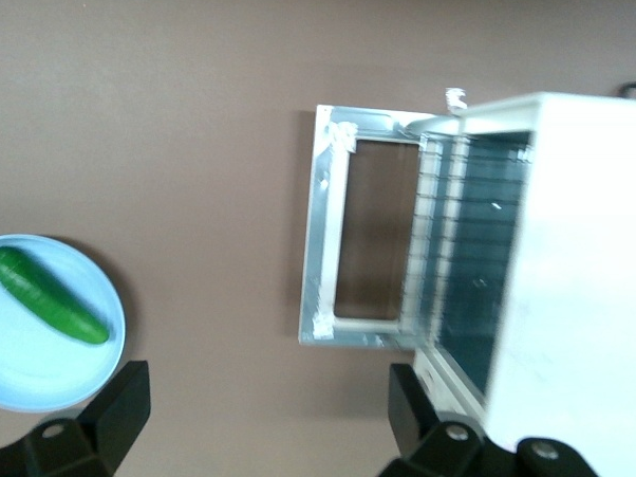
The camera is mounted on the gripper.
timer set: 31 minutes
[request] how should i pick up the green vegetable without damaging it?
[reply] grip it gently around the middle and lift it slowly so it doesn't get squashed.
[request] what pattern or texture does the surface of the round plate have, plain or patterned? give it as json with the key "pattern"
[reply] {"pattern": "plain"}
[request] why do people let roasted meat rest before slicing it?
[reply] resting lets the juices settle back into the meat so it stays moist when cut.
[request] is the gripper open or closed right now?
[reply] it's open, with a wide gap between the two black fingers.
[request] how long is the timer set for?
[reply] 31 minutes
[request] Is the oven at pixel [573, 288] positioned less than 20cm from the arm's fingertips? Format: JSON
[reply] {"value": false}
